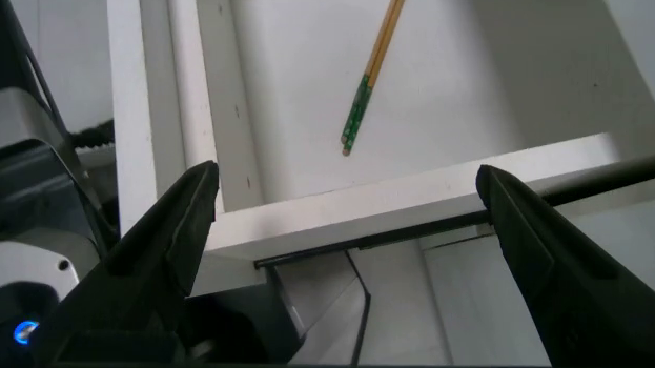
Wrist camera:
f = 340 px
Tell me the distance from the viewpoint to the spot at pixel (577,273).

It's 0.076 m away.

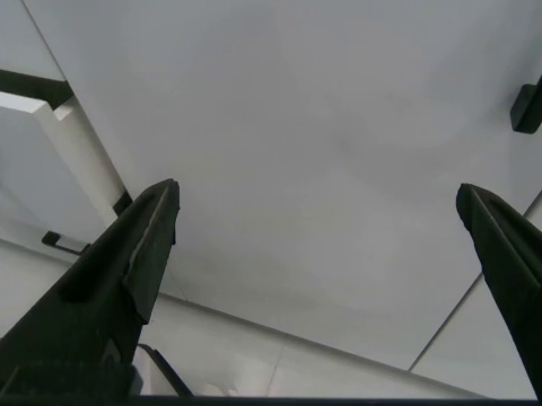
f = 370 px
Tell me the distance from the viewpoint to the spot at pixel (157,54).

It's 0.283 m away.

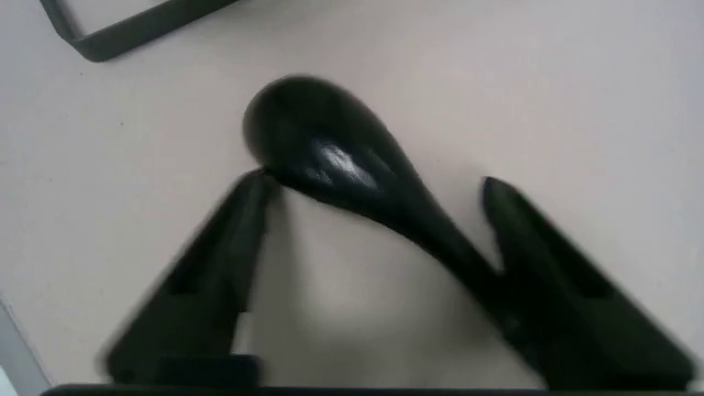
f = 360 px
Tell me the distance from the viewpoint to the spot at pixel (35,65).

It's 0.150 m away.

